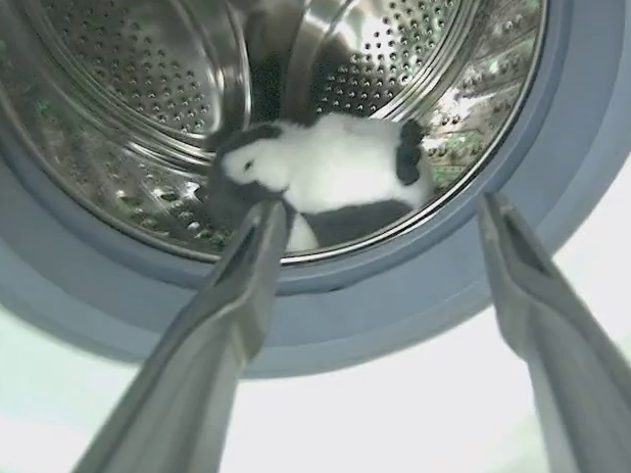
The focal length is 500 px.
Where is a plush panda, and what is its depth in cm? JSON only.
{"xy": [341, 166], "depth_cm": 43.6}
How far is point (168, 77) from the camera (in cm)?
55.8
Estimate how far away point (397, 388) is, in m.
0.328
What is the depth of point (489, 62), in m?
0.554
